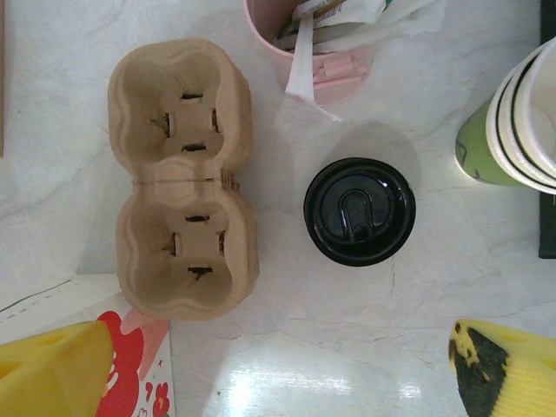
With respect to the pink cup, does a rightward slide of the gripper in the camera image move it toward it or away from it?
=> Toward it
If the gripper needs to reach the black lid, does it go right or left from the camera's viewpoint?
=> Right
